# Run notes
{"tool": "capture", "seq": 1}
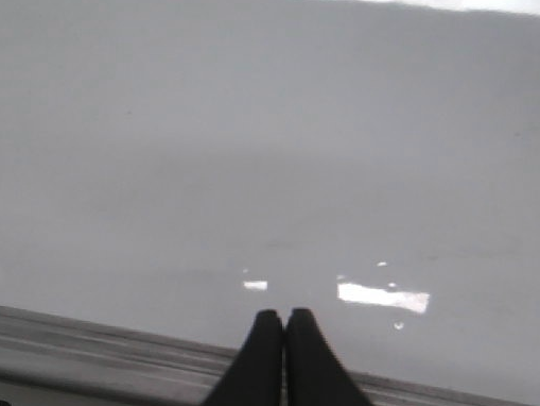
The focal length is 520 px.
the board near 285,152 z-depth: 167 millimeters.
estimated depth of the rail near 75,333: 169 millimeters.
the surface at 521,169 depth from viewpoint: 161 millimeters.
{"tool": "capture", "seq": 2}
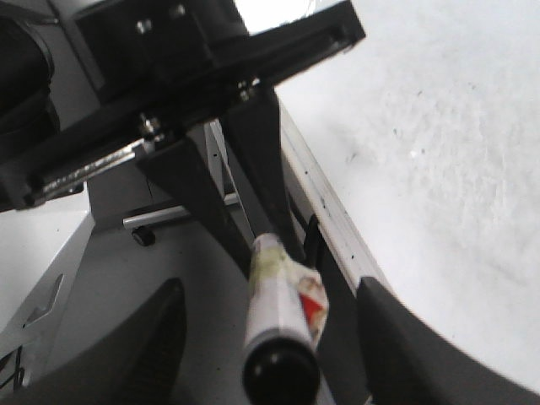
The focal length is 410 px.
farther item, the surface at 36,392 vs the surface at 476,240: The surface at 476,240.
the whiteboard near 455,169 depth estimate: 238 millimeters.
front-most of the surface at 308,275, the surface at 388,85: The surface at 308,275.
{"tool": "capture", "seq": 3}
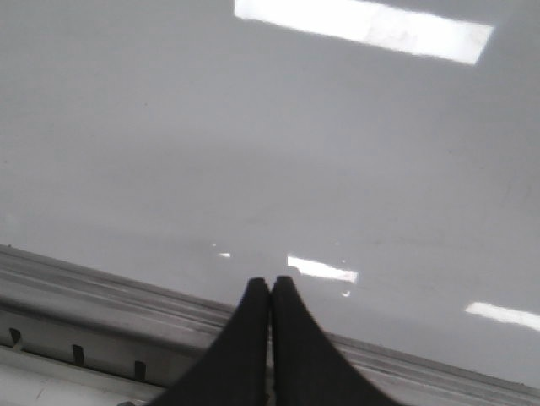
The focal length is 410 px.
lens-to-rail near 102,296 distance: 160 millimeters.
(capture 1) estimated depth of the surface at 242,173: 168 millimeters.
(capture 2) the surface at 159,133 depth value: 154 millimeters.
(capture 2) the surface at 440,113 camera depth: 253 millimeters.
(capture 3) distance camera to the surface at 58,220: 164 millimeters.
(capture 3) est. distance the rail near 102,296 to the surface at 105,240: 21 millimeters.
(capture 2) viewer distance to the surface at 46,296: 433 millimeters.
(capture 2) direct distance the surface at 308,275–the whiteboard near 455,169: 145 millimeters.
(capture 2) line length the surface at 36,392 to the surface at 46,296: 426 millimeters.
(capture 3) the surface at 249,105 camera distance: 167 millimeters.
